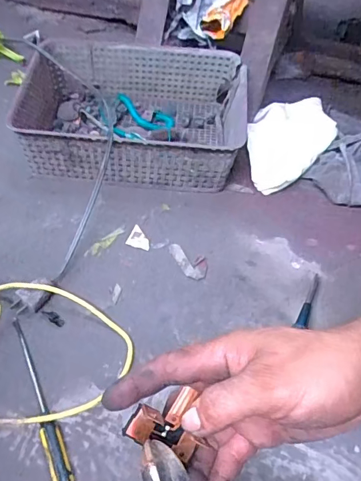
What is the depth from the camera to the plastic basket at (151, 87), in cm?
71.9
